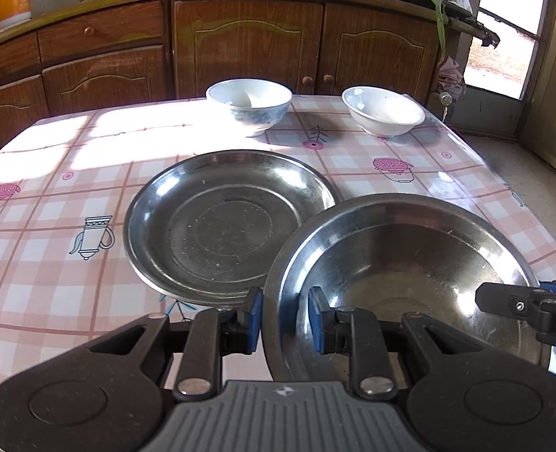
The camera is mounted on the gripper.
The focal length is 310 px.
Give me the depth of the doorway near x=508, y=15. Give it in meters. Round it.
1.19
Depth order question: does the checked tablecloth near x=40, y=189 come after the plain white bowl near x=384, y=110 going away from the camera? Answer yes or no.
no
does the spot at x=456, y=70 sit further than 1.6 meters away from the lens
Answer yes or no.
no
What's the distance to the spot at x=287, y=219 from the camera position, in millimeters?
322
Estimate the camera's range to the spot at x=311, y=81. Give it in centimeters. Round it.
75
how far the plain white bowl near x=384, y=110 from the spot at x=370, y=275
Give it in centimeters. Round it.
46
